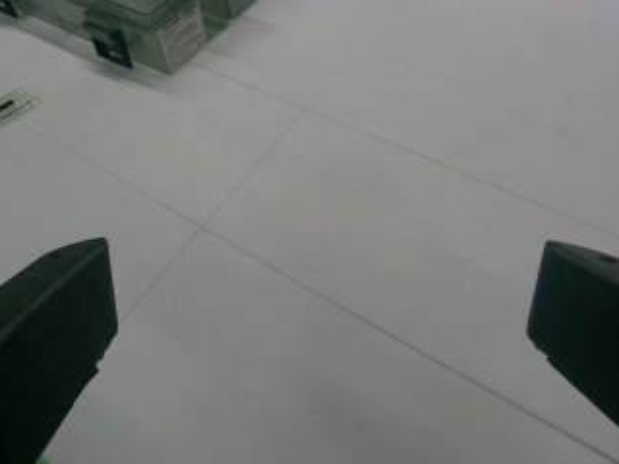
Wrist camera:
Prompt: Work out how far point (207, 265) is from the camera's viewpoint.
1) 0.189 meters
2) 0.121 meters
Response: 1

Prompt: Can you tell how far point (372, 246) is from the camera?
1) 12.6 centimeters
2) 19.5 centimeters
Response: 2

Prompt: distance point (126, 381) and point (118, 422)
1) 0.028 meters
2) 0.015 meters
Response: 2

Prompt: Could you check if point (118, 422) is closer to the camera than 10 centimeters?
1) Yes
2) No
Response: 2

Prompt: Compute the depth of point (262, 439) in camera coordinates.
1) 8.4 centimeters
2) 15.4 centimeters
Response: 2

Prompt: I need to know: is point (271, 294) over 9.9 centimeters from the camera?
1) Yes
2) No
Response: 1

